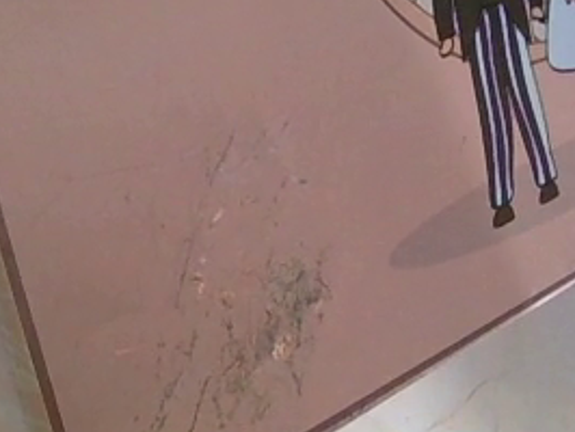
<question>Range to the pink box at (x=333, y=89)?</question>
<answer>13.0 centimetres</answer>
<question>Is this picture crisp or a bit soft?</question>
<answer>A bit soft and grainy</answer>
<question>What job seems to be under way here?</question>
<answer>No task is clearly under way; the camera is just viewing a scuffed, printed pink surface.</answer>
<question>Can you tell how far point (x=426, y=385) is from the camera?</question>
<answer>27.7 centimetres</answer>
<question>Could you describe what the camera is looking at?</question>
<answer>The view is a close-up of a dusty pink, flat surface with a darker edge, resting over a pale background. It has a patch of dark scuffs and scratches near the lower middle. At the upper right is a printed cartoon figure, cut off by the frame, in striped trousers and dark shoes with a grey shadow.</answer>
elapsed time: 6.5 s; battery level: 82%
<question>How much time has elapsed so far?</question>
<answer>6.5 s</answer>
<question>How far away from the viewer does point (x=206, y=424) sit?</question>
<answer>11.4 centimetres</answer>
